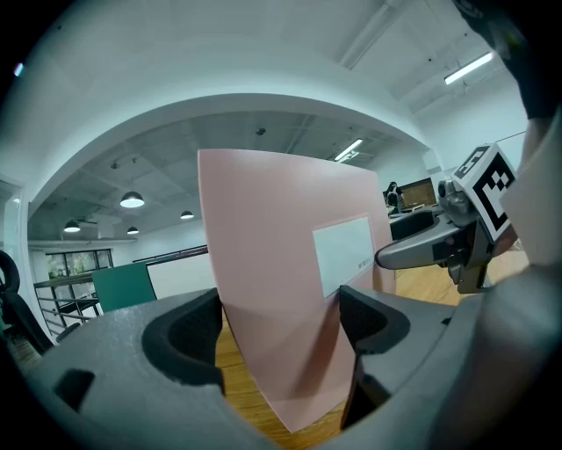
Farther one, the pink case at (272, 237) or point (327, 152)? point (327, 152)
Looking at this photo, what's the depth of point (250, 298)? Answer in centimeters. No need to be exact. 8 centimeters
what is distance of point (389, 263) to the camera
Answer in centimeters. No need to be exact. 11 centimeters
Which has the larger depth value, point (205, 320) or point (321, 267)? point (321, 267)
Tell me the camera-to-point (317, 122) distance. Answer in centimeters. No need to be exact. 288 centimeters
